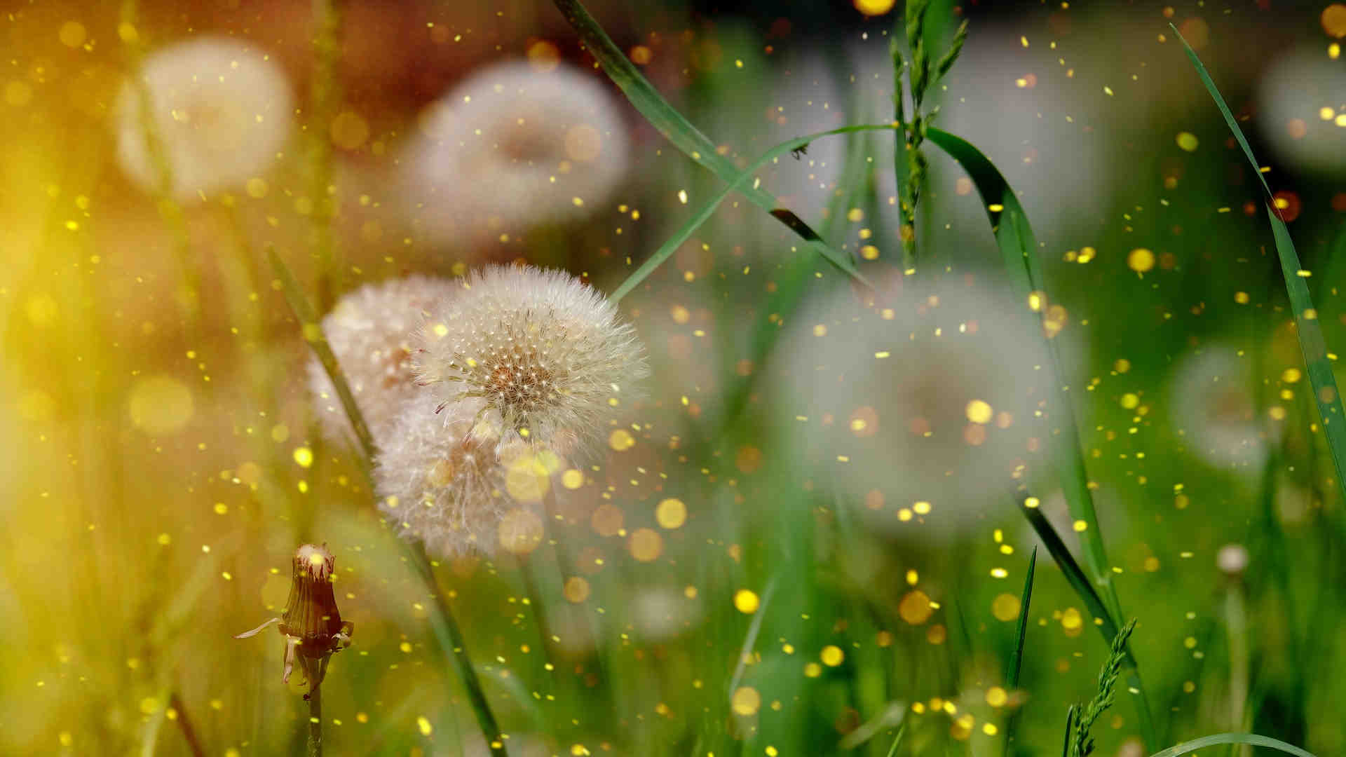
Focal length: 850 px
For a two-finger grasp, how wide is the dandelion seed at [533, 357]?
3.8 cm.
